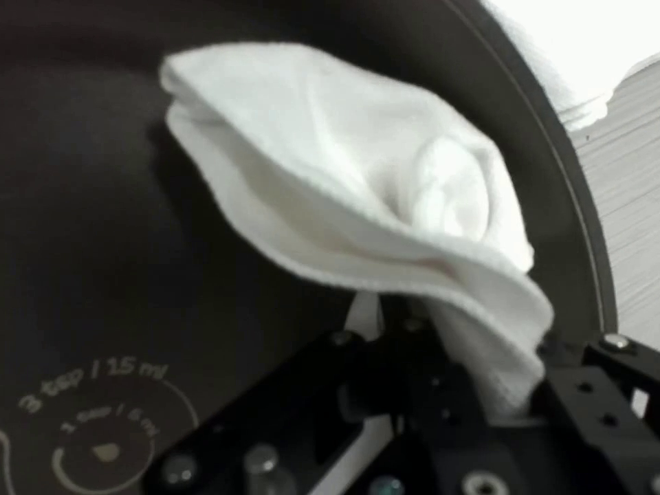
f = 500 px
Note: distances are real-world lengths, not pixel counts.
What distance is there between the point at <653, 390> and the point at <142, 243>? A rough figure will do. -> 14 cm.
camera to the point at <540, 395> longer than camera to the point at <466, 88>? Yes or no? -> No.
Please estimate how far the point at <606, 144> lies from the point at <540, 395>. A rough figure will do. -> 17 cm.
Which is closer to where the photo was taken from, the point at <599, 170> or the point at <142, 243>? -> The point at <142, 243>.
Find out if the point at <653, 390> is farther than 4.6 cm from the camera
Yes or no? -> Yes.
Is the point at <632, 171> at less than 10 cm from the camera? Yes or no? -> No.
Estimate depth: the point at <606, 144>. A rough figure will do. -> 22 cm.
